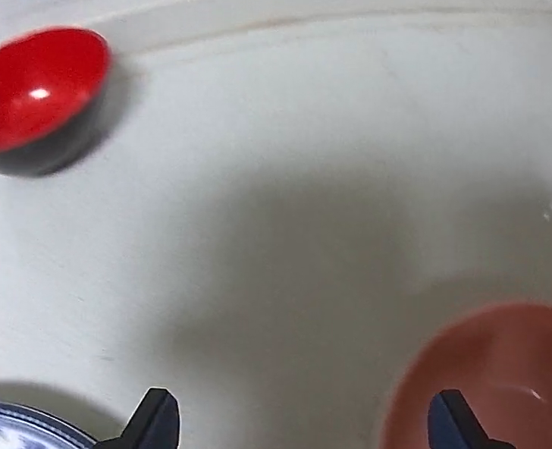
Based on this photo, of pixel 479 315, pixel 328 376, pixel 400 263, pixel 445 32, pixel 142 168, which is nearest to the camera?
pixel 479 315

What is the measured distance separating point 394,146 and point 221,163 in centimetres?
11.7

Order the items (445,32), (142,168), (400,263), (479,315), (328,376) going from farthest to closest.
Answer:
(445,32)
(142,168)
(400,263)
(328,376)
(479,315)

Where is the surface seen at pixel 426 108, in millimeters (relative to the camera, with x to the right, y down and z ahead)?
(113, -90, 334)

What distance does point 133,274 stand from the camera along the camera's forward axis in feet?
0.807

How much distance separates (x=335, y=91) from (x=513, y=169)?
0.143 meters

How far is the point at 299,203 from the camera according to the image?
27.7 centimetres

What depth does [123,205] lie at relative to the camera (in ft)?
0.892

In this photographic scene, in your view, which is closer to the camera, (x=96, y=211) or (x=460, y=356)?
(x=460, y=356)

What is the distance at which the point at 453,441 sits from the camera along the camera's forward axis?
87mm

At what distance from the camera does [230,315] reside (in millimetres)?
235

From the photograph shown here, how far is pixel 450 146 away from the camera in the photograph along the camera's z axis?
313mm

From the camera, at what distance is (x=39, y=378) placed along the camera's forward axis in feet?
0.688

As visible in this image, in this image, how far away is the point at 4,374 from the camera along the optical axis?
20.9 centimetres

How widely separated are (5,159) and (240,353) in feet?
0.551

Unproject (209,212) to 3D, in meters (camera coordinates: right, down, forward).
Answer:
(-0.039, -0.007, 0.271)

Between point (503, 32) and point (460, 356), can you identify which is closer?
point (460, 356)

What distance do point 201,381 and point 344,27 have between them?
32.4 centimetres

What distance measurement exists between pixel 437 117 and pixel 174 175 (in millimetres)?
194

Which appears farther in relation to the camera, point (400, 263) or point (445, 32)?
point (445, 32)

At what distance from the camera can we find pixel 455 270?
0.255 m

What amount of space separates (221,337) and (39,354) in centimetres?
10.0

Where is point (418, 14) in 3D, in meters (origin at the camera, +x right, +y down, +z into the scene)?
(0.139, -0.214, 0.419)
